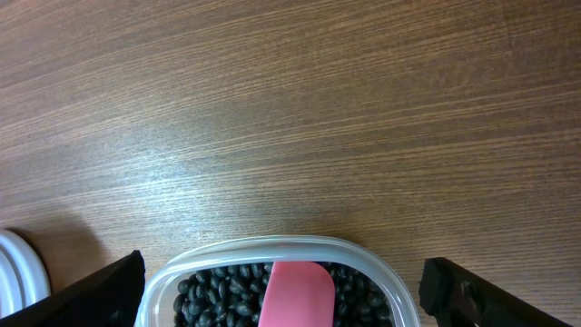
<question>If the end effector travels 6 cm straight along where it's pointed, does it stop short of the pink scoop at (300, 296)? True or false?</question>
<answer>false</answer>
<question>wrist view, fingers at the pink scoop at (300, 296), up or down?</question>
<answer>Nudge it down.</answer>
